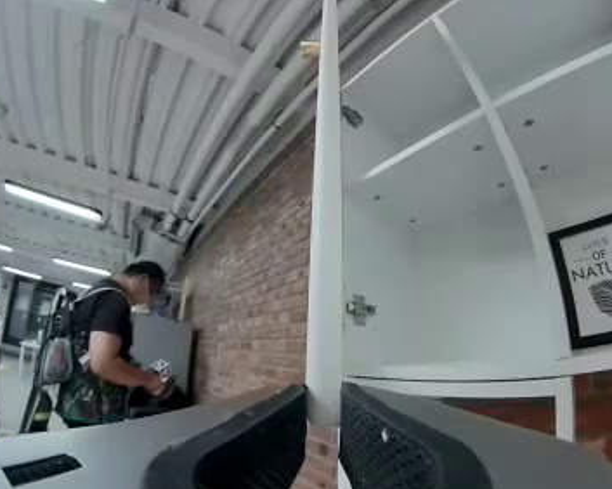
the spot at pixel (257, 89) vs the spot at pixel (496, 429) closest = spot at pixel (496, 429)
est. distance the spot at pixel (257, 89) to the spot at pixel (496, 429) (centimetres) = 172
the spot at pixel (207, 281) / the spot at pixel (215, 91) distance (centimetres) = 154
